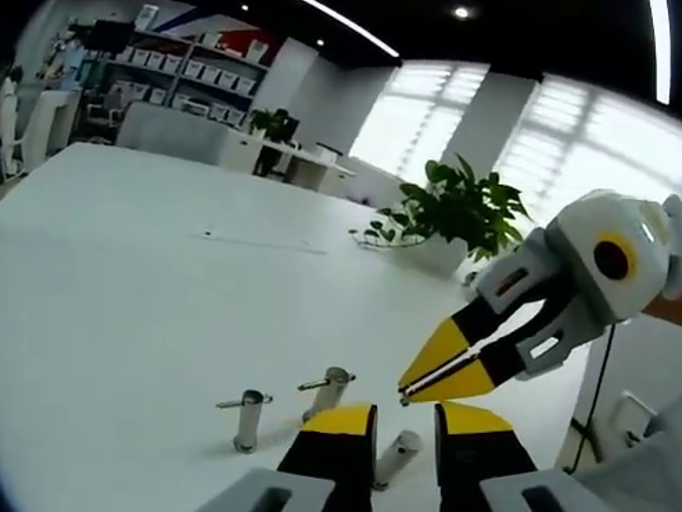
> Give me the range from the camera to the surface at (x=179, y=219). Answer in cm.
48.4 cm
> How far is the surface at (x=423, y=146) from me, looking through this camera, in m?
3.263 m
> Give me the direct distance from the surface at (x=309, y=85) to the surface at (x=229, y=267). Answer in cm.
549.6 cm
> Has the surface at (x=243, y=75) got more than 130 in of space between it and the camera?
Yes
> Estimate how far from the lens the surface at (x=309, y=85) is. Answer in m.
4.854 m
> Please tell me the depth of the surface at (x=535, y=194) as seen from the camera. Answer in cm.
209.5 cm
